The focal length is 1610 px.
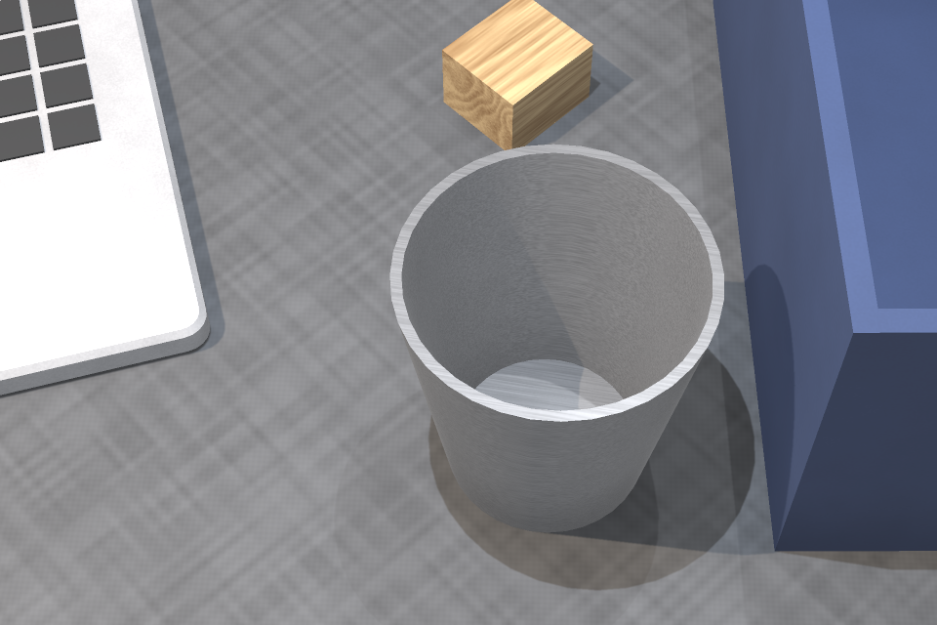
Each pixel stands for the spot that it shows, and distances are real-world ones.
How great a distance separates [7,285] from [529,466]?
0.19 m

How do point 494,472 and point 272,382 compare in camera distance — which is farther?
point 272,382

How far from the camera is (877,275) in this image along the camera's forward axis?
1.706ft

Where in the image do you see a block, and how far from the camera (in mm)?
(516, 73), 537 mm

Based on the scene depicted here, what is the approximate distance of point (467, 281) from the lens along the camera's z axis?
46.2cm

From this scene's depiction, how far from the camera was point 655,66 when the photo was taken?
573mm

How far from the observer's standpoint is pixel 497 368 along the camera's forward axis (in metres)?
0.50

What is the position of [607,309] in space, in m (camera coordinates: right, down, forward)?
(0.041, -0.001, 0.477)

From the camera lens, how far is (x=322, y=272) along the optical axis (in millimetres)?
526

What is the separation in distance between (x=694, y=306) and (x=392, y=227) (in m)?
0.14

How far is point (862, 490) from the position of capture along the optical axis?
1.437 ft

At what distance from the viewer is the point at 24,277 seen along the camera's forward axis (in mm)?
512

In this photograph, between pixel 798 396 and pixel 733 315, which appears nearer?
pixel 798 396

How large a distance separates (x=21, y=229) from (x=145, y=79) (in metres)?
0.07

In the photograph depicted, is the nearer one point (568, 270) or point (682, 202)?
point (682, 202)

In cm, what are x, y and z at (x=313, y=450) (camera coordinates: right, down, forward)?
(-4.7, 4.2, 49.1)

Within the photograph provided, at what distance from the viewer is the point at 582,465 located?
423 millimetres

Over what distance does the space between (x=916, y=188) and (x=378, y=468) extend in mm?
205
